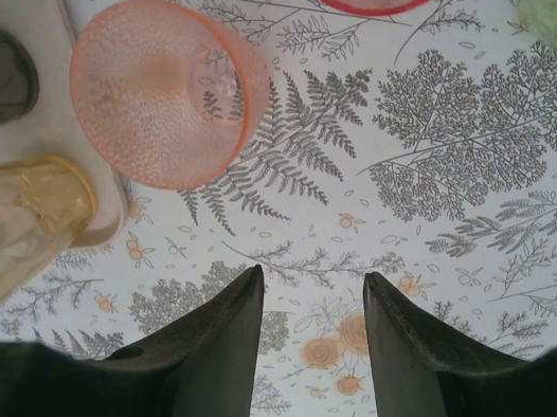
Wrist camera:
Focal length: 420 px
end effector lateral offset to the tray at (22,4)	left: 17.9 cm
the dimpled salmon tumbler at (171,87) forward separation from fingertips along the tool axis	14.7 cm
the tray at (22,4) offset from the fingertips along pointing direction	18.2 cm
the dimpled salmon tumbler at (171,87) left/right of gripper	left
